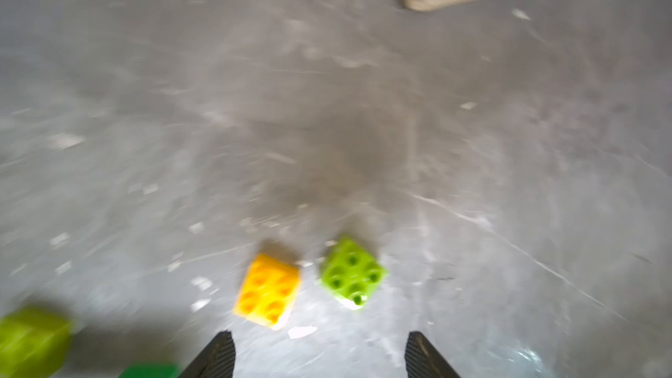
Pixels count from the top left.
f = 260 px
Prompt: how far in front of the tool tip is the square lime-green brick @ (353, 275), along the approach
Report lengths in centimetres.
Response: The square lime-green brick @ (353, 275) is 6.3 cm ahead.

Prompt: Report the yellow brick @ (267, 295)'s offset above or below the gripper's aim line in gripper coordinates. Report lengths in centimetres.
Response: In the gripper's own frame, the vertical correction needed to align with the yellow brick @ (267, 295) is 3.4 cm down.

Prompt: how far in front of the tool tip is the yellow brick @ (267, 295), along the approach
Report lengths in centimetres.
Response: The yellow brick @ (267, 295) is 5.4 cm ahead.

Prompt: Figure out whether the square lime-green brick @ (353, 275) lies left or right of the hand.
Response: Hmm, right.

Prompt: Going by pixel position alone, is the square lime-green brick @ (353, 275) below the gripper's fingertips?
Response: No.

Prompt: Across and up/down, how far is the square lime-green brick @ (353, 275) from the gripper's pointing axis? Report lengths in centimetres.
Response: The alignment correction needed for the square lime-green brick @ (353, 275) in the gripper's own frame is 2.3 cm right and 2.5 cm down.

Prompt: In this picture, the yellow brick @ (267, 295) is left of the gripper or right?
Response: It's left for the yellow brick @ (267, 295).

